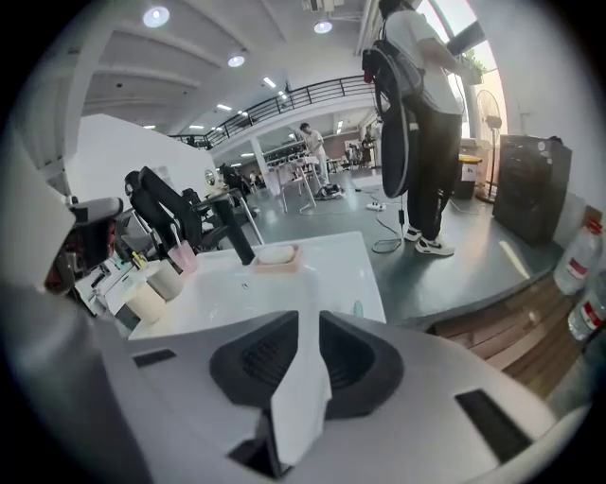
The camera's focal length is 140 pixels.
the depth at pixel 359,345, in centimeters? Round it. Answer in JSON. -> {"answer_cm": 7}
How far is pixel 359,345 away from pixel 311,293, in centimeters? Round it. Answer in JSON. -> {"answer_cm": 20}
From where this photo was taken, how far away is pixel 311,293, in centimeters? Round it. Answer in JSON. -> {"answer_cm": 26}
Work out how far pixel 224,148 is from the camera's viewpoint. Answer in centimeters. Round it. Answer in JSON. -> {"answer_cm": 507}
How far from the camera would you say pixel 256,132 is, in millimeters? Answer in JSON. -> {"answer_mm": 4793}
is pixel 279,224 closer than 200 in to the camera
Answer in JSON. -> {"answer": true}
